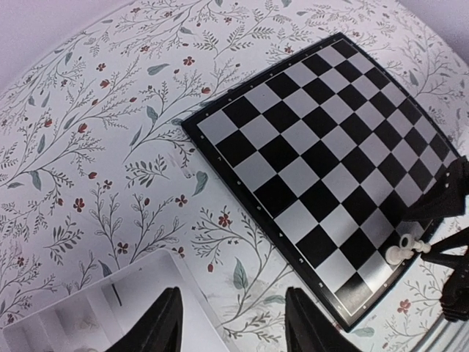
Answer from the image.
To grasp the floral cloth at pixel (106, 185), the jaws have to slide left.
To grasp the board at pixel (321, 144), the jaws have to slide right.
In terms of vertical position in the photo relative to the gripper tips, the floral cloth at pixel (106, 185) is further up.
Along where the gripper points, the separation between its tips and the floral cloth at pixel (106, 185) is 170 millimeters.
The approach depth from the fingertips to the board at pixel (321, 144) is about 182 millimeters.
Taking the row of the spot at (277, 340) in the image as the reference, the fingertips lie above it.
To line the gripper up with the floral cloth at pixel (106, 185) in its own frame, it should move 147 millimeters left and 40 millimeters down.
